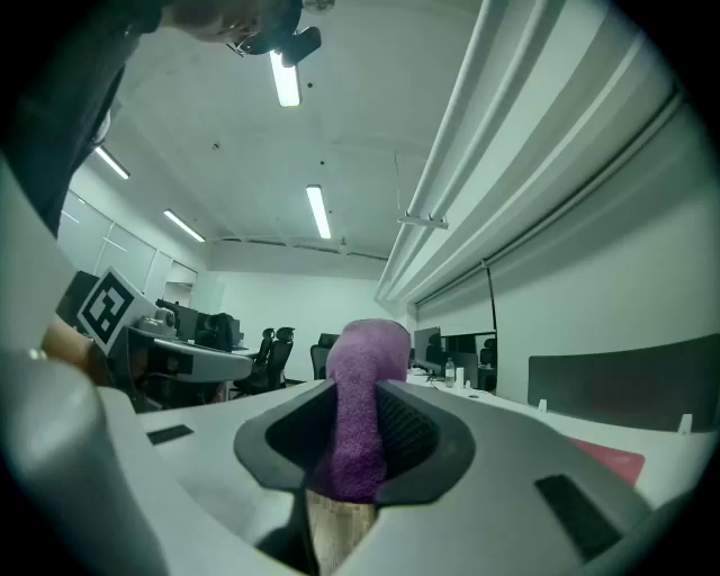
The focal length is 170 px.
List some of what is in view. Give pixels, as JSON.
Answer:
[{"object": "cloth", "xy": [362, 383]}]

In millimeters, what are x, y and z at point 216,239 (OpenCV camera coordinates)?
(-3722, -1408, 3513)

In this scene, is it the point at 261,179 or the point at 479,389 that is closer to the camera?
the point at 479,389

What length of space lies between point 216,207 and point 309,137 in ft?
8.981

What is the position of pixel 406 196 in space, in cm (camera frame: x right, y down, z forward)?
(71.8, -151.4, 238.9)

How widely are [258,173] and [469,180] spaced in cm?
290.8

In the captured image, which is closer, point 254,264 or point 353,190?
point 353,190

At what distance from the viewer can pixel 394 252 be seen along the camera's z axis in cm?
178.8

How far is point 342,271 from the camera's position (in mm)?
3927

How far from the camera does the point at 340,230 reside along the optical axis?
3419 mm

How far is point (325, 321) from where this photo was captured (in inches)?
139.45

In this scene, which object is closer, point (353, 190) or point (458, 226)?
point (458, 226)

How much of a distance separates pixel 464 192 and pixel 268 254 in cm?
420.8

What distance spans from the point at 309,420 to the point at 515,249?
149.8 centimetres

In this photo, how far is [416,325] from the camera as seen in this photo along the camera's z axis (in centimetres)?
278.9

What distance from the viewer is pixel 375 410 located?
98mm

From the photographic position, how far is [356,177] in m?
2.197

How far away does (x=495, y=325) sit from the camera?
1.124m
